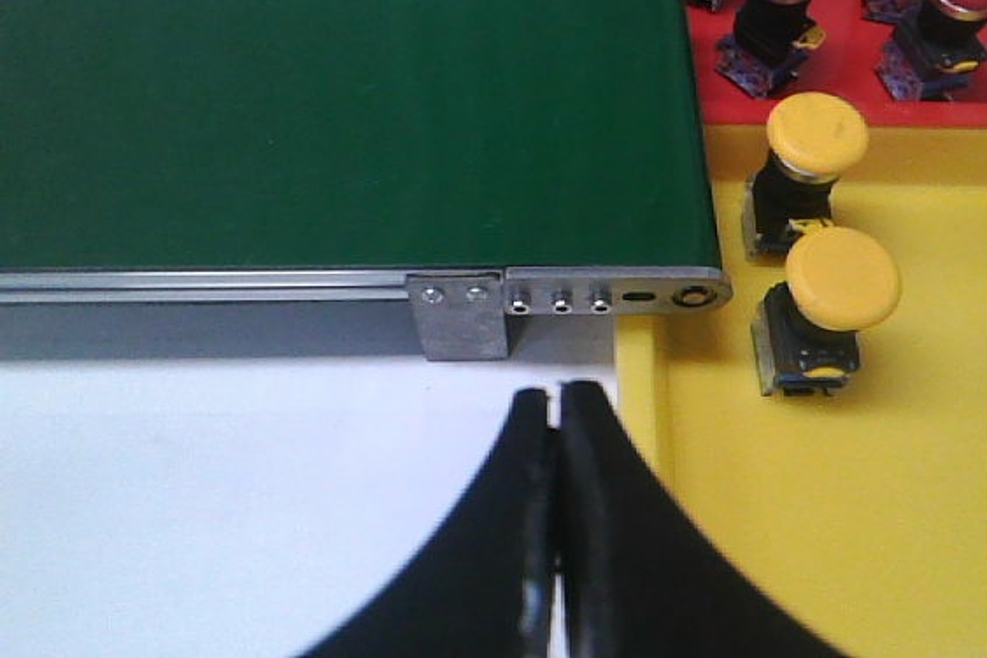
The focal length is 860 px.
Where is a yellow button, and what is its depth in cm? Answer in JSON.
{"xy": [844, 279], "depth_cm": 28.7}
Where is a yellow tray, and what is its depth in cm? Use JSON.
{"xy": [930, 509], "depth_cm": 32.3}
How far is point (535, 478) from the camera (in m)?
0.088
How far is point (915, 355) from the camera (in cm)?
35.6
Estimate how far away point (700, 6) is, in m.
0.464
